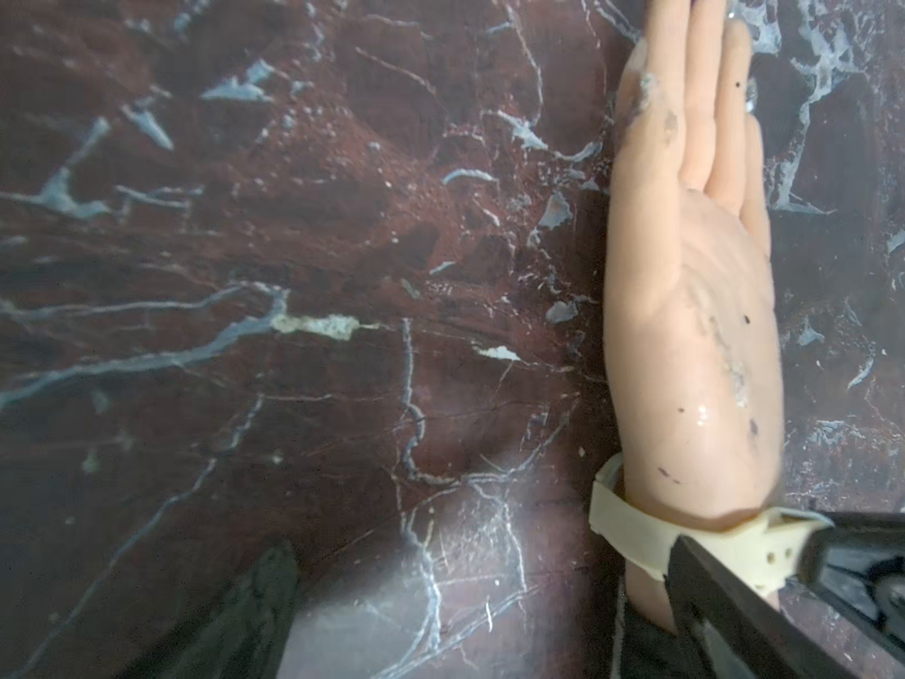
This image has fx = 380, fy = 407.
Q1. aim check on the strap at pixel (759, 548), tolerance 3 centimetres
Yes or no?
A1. No

